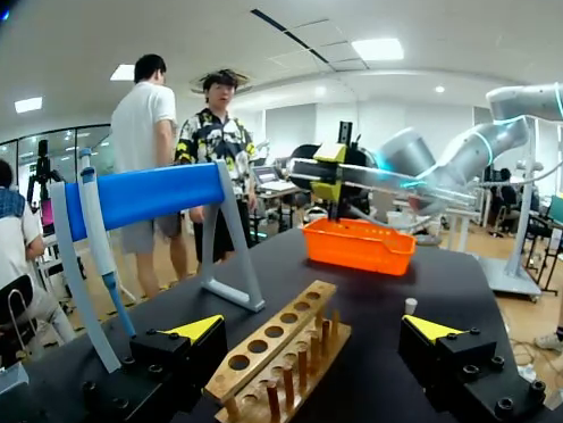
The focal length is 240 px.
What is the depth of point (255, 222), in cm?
236.2
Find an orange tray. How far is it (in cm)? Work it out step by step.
Location: (361, 245)
Edge pixels: (305, 233), (411, 255)
Size in the image = √((411 − 305)² + (255 − 233)²) = 108 px
True size ≈ 27.6 cm
Depth = focal length × true size ÷ size in the image = 240 × 27.6 ÷ 108 = 61.3 cm
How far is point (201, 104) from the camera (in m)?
4.43
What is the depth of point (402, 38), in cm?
205.4
